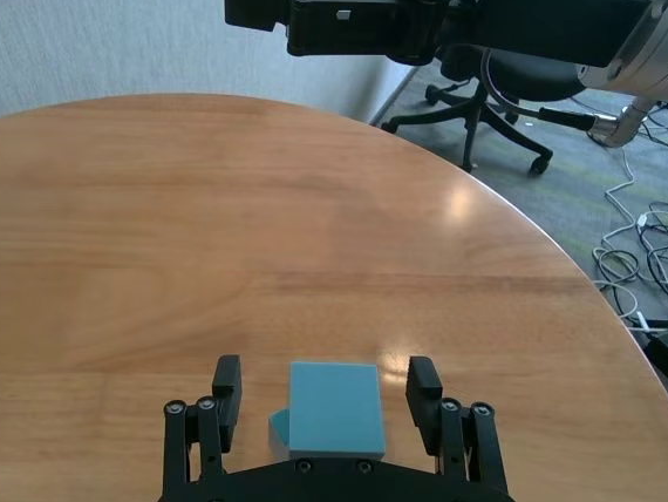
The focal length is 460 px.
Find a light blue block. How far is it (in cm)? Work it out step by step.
Pixel: (336, 402)
Edges: (290, 410), (381, 410)
Apparent size = 381 - 290 = 91 px
True size ~ 2.9 cm
Distance from the camera = focal length * true size / apparent size = 460 * 2.9 / 91 = 14.7 cm
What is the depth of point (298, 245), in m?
0.323
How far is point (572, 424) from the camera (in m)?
0.245
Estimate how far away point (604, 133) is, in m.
0.220
